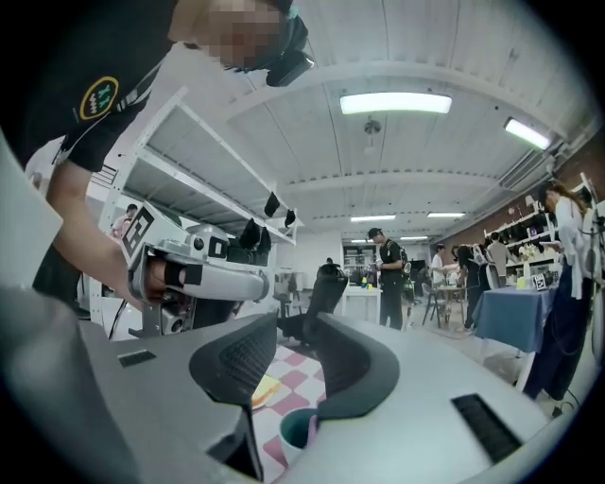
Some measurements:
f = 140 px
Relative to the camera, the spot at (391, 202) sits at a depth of 341.4 cm.
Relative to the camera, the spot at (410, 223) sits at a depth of 442.0 cm.
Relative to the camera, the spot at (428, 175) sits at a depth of 212.2 cm.
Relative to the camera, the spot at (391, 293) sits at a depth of 174.4 cm.
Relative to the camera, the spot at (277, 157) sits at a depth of 228.6 cm.
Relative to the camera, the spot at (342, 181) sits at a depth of 267.3 cm.
